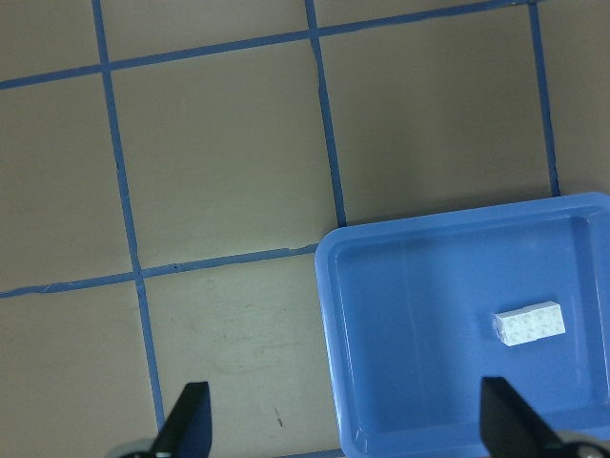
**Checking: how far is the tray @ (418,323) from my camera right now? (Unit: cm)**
49.8

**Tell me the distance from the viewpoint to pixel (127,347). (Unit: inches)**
20.1

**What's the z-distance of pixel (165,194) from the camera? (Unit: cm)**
50.4

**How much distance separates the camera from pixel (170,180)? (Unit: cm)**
50.4

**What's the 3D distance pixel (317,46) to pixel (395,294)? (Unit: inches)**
11.5

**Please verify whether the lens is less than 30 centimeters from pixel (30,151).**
No

